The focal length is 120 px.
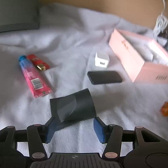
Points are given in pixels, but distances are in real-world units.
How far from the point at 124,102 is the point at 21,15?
30.3 centimetres

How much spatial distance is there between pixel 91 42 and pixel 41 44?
0.161 m

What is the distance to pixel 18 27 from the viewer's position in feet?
0.796

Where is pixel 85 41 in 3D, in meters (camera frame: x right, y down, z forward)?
(0.007, -0.134, 0.377)

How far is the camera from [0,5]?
195mm

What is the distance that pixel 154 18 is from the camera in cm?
44.6

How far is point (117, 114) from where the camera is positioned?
0.728 feet

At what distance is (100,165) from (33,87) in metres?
0.198

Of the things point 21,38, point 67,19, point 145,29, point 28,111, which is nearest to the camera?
point 28,111

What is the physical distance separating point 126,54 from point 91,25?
141 millimetres

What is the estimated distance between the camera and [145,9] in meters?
0.414

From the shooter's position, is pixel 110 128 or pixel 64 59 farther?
pixel 64 59

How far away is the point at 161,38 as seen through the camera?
0.456m

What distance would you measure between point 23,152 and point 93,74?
215 millimetres

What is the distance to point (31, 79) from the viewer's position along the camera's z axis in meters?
0.228

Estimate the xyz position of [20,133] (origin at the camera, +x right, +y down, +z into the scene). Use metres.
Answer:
(-0.048, 0.037, 0.080)

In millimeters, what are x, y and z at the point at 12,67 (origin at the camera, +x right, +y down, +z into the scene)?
(-154, -38, 236)

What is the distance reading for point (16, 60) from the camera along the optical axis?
0.253 meters

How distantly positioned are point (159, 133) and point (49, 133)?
0.716 feet

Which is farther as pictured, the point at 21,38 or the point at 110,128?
the point at 21,38

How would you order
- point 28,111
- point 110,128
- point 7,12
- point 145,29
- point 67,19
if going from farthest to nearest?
point 145,29 > point 67,19 > point 7,12 > point 28,111 > point 110,128

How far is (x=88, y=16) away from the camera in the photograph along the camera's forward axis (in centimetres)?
33.8
